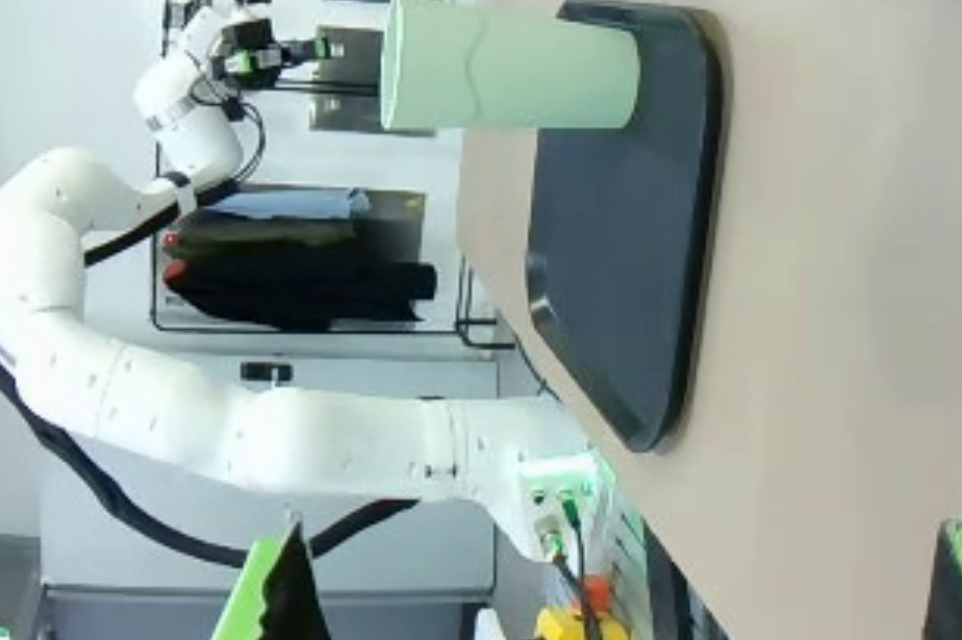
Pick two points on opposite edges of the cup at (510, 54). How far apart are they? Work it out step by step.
Physical size ≈ 7.1 cm
Edges: (510, 14), (510, 126)
Size in the image = 126 − 14 = 112 px
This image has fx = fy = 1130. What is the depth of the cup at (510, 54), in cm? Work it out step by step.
Distance = focal length × physical size ÷ size in the image = 1130 × 7.1 ÷ 112 = 71.6 cm
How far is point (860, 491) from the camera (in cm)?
45.2
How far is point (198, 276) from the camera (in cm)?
431.8
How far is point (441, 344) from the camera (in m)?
4.714
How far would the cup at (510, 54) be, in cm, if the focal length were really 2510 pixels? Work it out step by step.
Distance = focal length × physical size ÷ size in the image = 2510 × 7.1 ÷ 112 = 159.1 cm
